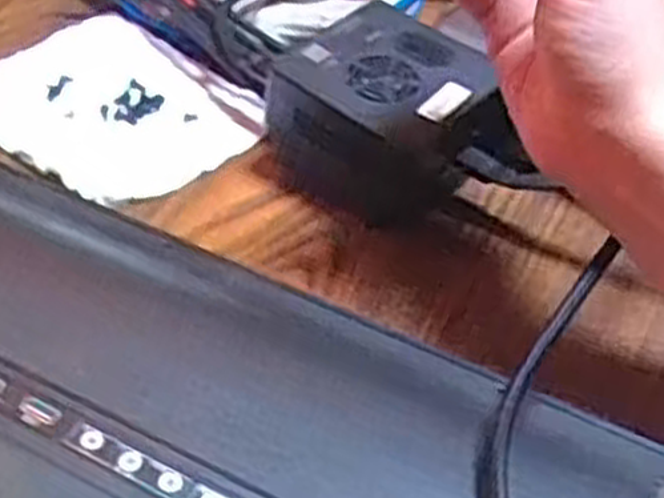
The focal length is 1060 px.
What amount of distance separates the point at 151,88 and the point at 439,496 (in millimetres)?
273

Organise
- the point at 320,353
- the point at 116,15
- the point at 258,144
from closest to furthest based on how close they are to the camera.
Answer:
the point at 320,353
the point at 258,144
the point at 116,15

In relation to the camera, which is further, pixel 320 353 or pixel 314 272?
pixel 314 272

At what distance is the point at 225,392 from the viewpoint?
328mm

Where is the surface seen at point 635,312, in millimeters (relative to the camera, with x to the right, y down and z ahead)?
(116, 24, 400)

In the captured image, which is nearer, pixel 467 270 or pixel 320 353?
pixel 320 353

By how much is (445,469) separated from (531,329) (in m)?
0.118

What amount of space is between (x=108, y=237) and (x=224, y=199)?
0.066m

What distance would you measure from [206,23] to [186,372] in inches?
8.72

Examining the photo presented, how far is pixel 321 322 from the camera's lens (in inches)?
14.87

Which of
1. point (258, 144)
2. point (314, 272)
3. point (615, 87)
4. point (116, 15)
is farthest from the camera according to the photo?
point (116, 15)

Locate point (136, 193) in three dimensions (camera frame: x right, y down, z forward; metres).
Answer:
(-0.082, -0.023, 0.450)

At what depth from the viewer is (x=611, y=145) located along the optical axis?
31.3 cm

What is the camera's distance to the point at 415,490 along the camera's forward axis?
0.983 ft

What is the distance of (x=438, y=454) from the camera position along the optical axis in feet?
1.020

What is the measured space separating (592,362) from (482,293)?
53mm

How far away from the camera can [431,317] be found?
0.414 m

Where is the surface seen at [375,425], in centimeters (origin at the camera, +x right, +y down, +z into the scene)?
(1.3, 5.4, 32.4)

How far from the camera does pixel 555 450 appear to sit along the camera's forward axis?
335mm

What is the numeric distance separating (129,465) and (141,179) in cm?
17.8

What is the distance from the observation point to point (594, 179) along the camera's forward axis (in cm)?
32.7

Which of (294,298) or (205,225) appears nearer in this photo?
(294,298)

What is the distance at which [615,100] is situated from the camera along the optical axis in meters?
0.307
